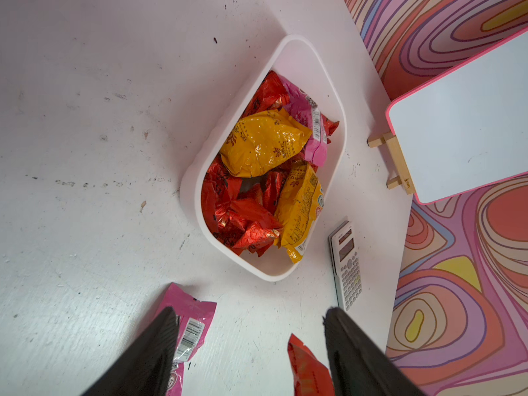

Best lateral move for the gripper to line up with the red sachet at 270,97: right.
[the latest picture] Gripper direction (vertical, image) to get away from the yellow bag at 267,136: down.
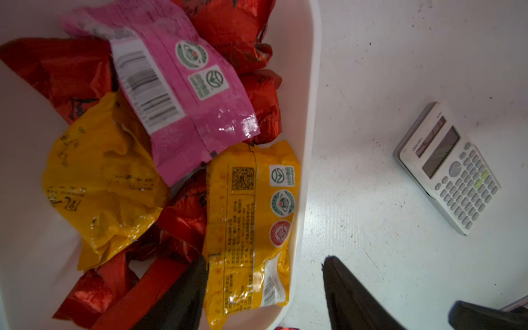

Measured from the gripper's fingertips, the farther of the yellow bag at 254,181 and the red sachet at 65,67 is the red sachet.
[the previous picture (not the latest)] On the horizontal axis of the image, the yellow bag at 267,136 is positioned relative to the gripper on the right.
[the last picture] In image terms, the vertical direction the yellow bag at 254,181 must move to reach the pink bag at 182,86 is up.
